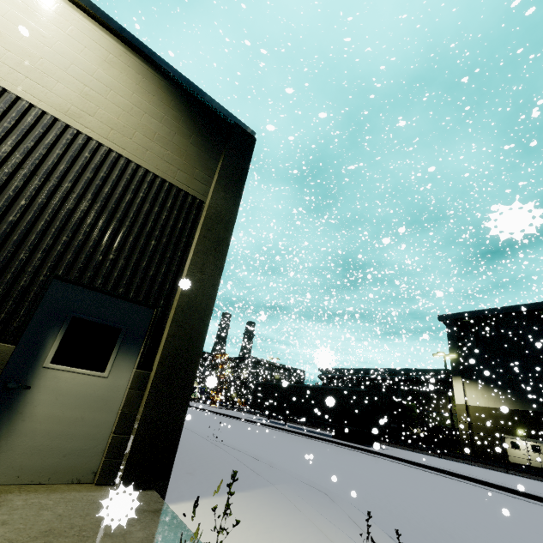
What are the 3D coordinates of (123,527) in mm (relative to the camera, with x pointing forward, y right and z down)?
(2750, -1490, 2570)

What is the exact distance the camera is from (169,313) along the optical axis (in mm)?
4844

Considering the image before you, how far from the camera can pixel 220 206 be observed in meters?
5.90

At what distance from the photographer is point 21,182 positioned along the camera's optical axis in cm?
401

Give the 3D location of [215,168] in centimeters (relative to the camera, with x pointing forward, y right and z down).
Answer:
(635, -130, -238)

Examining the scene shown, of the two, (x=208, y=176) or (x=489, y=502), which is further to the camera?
(x=489, y=502)

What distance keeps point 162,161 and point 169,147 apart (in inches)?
16.9

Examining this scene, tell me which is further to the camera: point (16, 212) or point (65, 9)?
point (65, 9)

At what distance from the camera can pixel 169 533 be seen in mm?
2801

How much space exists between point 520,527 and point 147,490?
29.6 ft

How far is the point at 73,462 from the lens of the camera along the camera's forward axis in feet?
12.1

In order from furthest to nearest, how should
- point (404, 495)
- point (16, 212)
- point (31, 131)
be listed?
point (404, 495)
point (31, 131)
point (16, 212)

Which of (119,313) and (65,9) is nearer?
(119,313)

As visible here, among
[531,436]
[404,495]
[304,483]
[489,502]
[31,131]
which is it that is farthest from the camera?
[531,436]

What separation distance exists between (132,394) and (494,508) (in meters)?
11.3

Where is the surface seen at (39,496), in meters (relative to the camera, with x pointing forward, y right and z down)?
(3.13, -2.64, 2.56)

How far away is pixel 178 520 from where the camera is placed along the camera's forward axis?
311 centimetres

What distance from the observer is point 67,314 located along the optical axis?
13.3 feet

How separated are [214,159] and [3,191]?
3821 mm

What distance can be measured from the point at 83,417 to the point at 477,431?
3932 cm

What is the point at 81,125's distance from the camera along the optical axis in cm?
474

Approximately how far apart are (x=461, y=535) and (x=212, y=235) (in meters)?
7.94

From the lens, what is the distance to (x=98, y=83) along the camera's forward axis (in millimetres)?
5119
